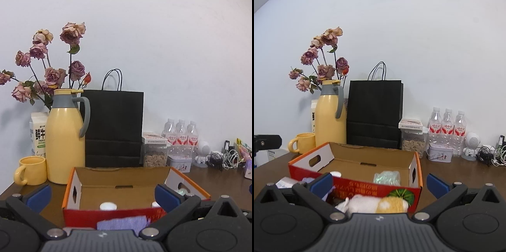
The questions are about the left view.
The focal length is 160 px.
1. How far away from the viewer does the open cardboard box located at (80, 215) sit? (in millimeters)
277mm
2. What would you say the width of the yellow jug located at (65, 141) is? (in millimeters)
133mm
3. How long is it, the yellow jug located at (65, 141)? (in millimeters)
316mm
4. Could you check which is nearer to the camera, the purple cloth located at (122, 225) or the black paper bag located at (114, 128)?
the purple cloth
